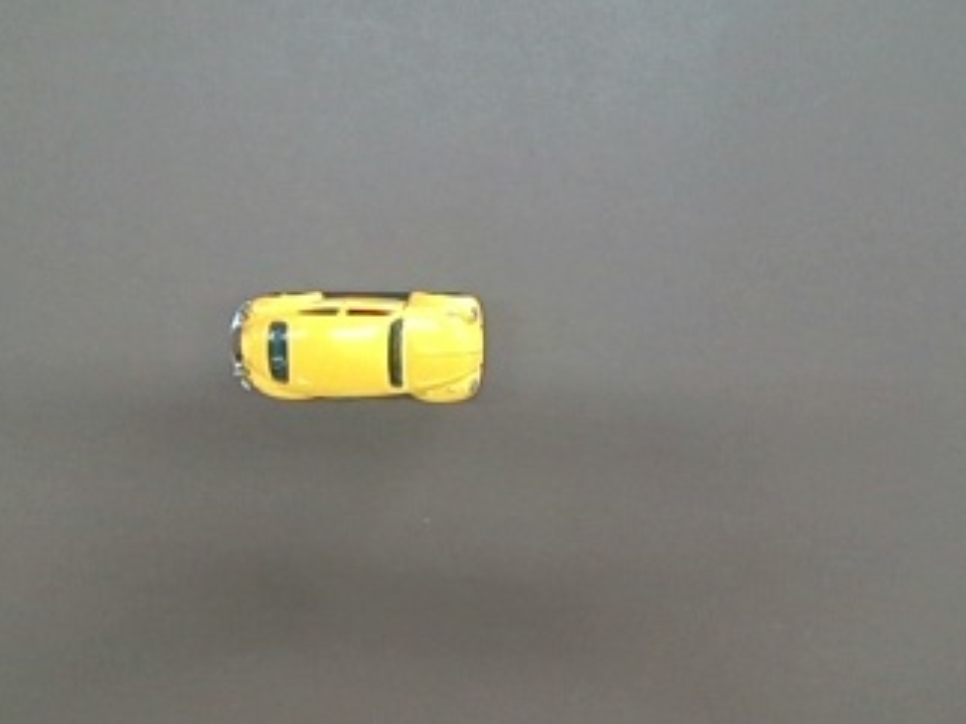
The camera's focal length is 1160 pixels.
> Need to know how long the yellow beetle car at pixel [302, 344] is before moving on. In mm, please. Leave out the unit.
107
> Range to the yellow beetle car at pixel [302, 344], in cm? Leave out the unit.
48.5
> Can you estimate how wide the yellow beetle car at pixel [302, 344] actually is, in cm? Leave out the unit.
4.5
